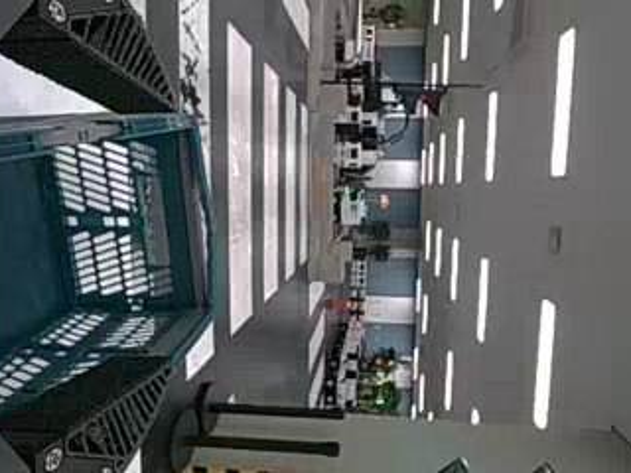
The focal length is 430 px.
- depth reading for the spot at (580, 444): 2.6 meters
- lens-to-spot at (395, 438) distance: 2.7 meters
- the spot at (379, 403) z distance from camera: 10.2 meters
